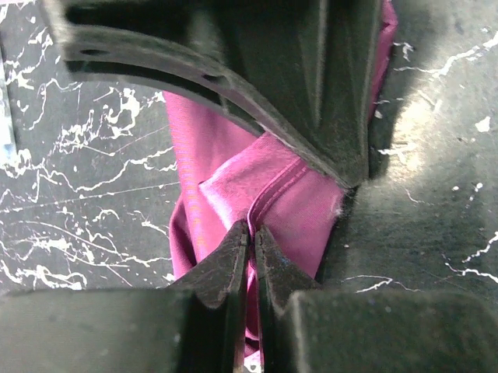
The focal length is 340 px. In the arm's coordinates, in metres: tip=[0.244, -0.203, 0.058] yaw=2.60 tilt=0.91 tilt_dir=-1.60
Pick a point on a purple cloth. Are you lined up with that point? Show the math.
Purple cloth: pixel (247, 180)
Going straight down, the gripper lands at: (297, 213)
Error right in the image ≈ -0.015 m
Error up in the image ≈ 0.020 m
Image right, in the arm's axes = (cos(yaw), sin(yaw)) = (cos(2.60), sin(2.60)) = (-0.857, 0.516)
Image up, in the arm's axes = (-sin(yaw), cos(yaw)) = (-0.516, -0.857)
Move = error right × image right + error up × image up = -0.015 × (-0.857, 0.516) + 0.020 × (-0.516, -0.857) = (0.003, -0.025) m
Target = tip + move = (0.244, -0.203) + (0.003, -0.025) = (0.247, -0.228) m
Distance to move = √(0.003² + (-0.025)²) = 0.025 m
Lined up (within 0.02 m)? 0.025 ≥ 0.02, so no
